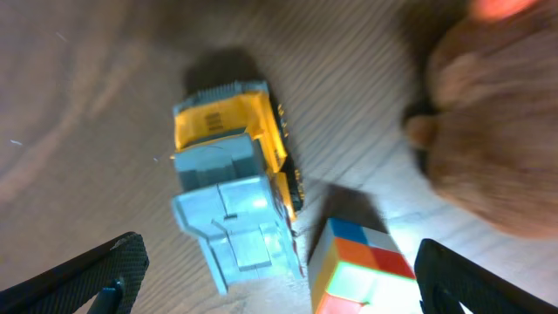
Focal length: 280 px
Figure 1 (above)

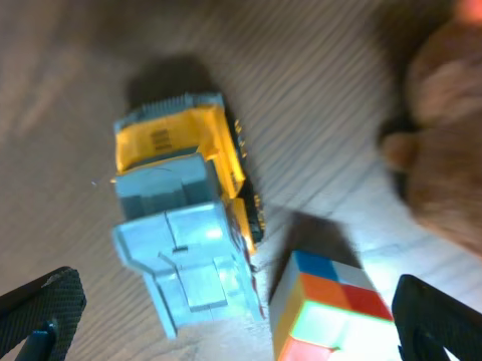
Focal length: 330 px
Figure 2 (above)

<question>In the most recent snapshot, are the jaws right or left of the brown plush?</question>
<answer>left</answer>
